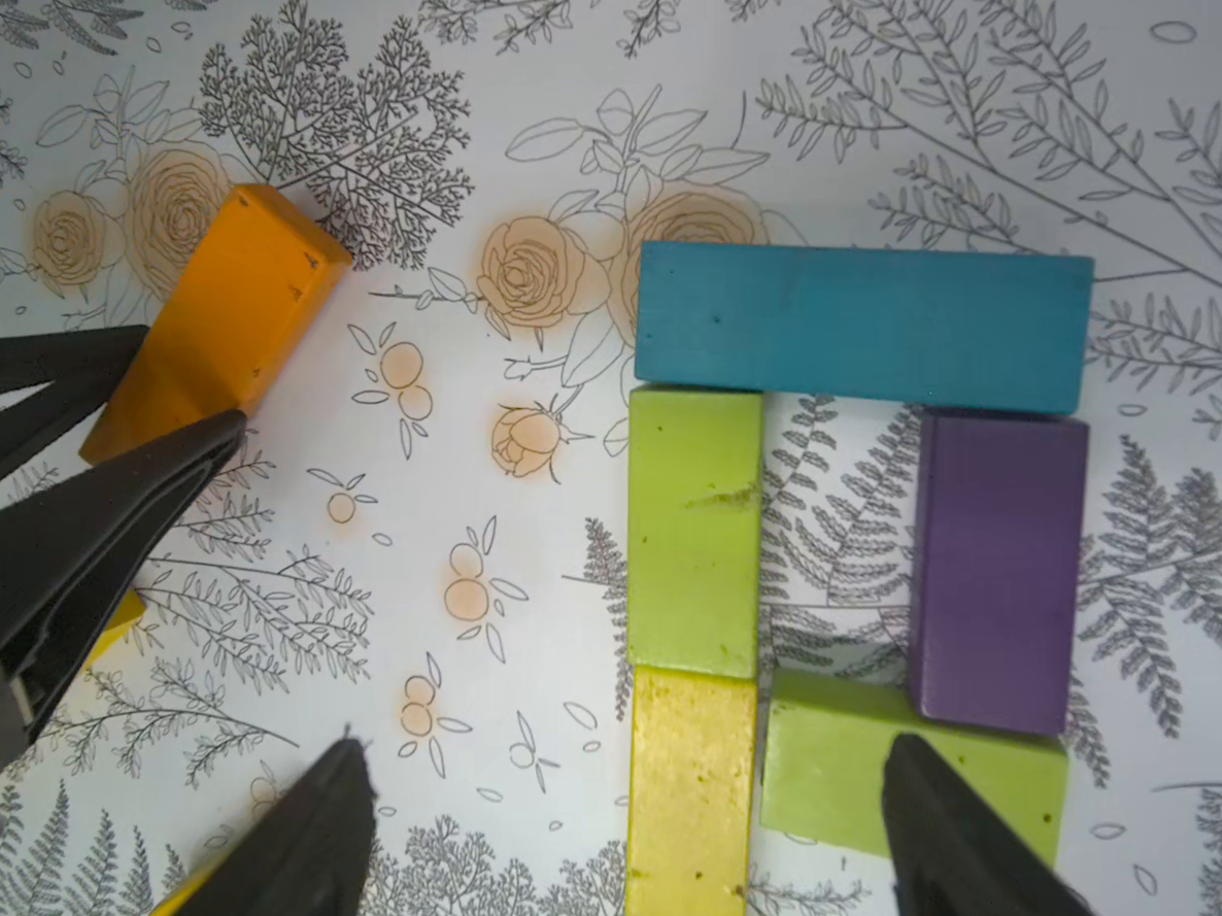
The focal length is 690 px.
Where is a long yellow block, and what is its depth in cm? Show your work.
Location: (688, 827)
Endpoints: (629, 829), (750, 835)
Span in pixels = √((750 − 629)² + (835 − 829)²) = 121 px
Physical span ≈ 2.8 cm
Depth = focal length × physical span / span in pixels = 690 × 2.8 / 121 = 16.0 cm
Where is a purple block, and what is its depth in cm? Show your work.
Location: (998, 573)
Endpoints: (983, 729), (1007, 416)
Span in pixels = √((1007 − 983)² + (729 − 416)²) = 314 px
Physical span ≈ 6.1 cm
Depth = focal length × physical span / span in pixels = 690 × 6.1 / 314 = 13.4 cm
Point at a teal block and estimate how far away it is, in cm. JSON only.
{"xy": [861, 324], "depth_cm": 14.3}
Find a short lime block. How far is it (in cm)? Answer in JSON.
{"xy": [830, 761], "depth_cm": 15.1}
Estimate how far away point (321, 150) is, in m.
0.186
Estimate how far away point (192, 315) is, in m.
0.182
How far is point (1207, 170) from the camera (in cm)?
13.9
